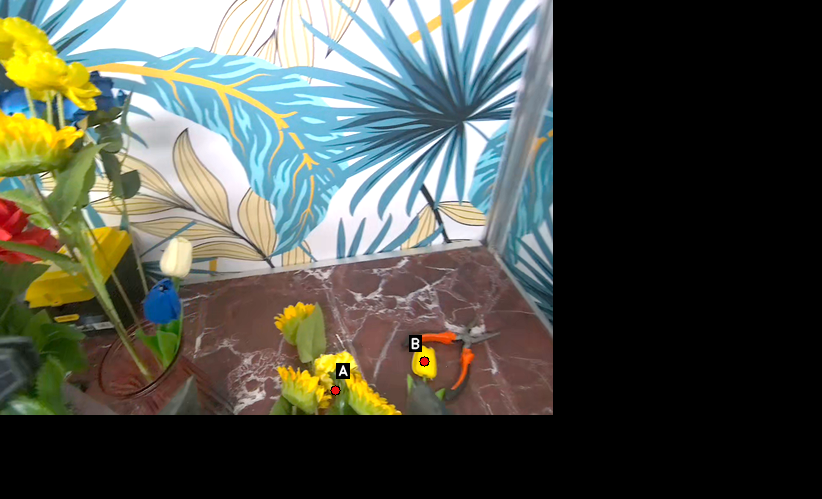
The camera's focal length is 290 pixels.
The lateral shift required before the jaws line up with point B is 0.197 m right.
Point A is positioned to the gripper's right.
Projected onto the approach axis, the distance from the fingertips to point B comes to 0.267 m.
